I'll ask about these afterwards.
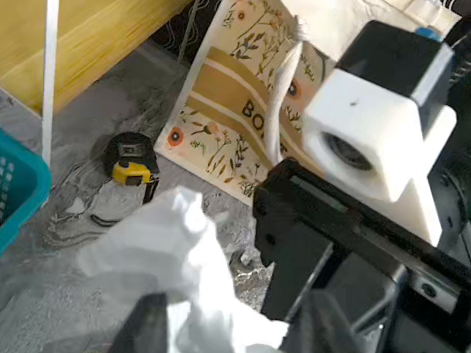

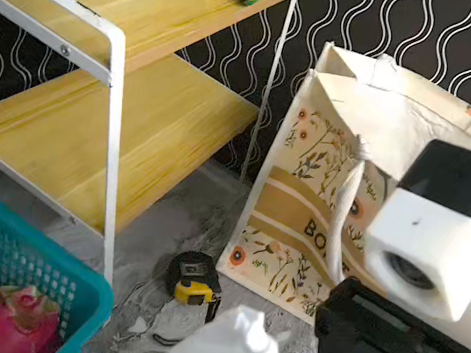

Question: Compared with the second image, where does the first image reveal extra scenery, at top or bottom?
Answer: Bottom

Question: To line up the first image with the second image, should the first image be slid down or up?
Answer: Down

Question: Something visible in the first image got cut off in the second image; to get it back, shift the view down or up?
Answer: Down

